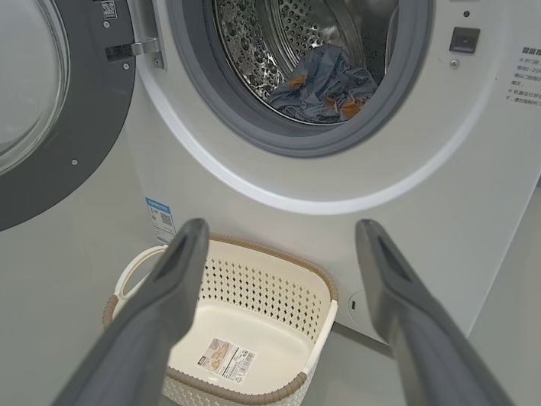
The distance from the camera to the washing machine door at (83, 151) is 0.49 m.
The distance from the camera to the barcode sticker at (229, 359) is 0.58 m.
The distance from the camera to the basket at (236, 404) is 0.41 m.
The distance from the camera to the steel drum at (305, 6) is 0.71 m.
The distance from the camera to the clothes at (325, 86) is 0.59 m.
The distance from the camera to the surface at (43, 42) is 0.40 m.
